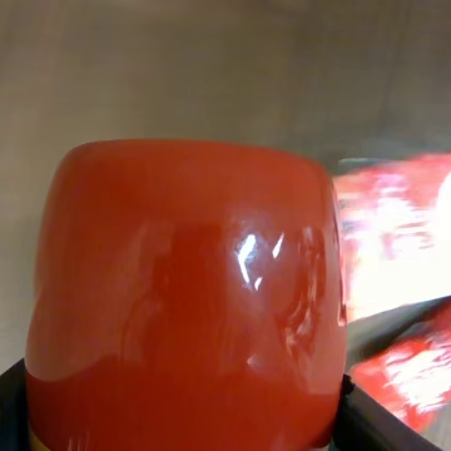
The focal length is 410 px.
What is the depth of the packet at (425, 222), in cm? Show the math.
Real size: about 6.3 cm
Edge pixels: (410, 159), (443, 296)
Size in the image = sqrt((443 - 410)^2 + (296 - 159)^2) = 141 px
Distance = focal length * real size / size in the image = 410 * 6.3 / 141 = 18.3 cm
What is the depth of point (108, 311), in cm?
6.2
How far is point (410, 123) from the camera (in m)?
0.190
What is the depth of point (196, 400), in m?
0.059
